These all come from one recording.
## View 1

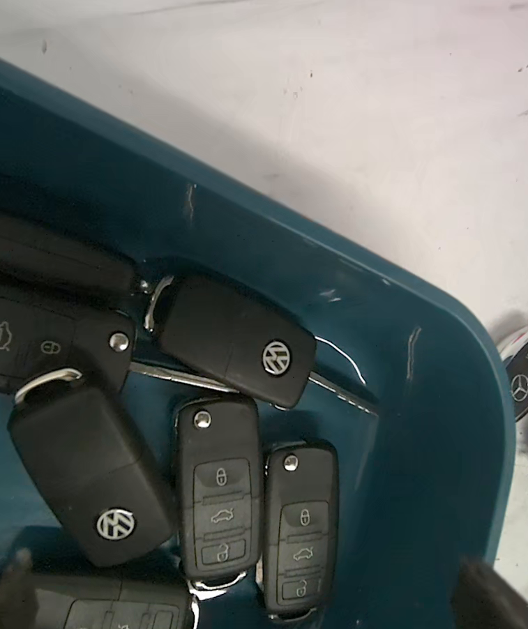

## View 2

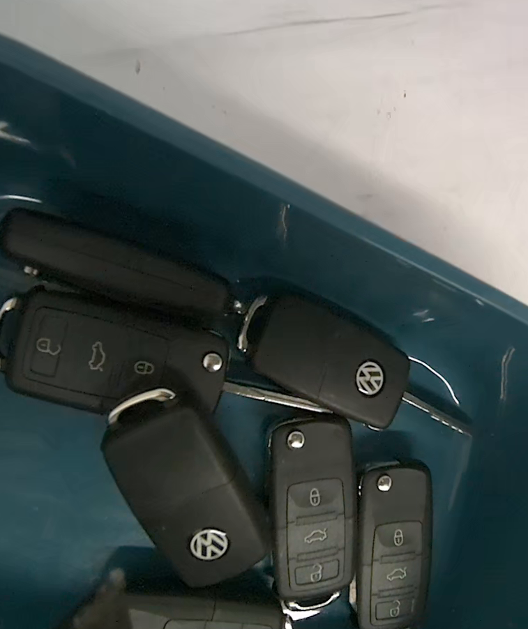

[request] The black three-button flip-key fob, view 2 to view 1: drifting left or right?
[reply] left
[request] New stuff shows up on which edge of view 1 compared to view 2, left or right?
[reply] right
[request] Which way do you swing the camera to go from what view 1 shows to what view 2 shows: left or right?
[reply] left
